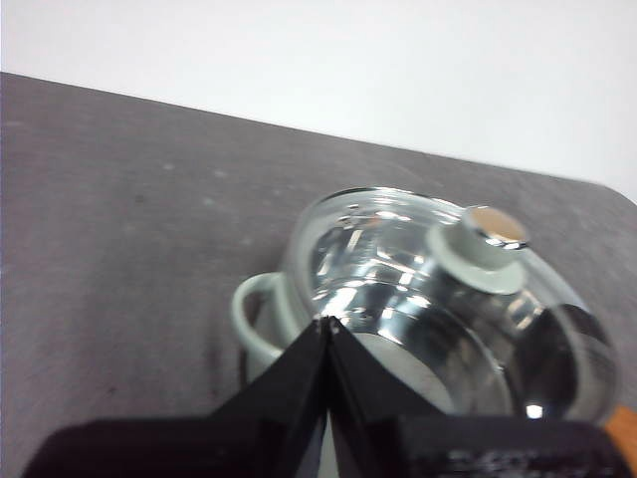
In the pointing direction, the distance still to close between the jaws and the lid at (438, 298) is 241mm.
Laterally, the lid at (438, 298) lies away from the gripper tips by 99mm to the right.
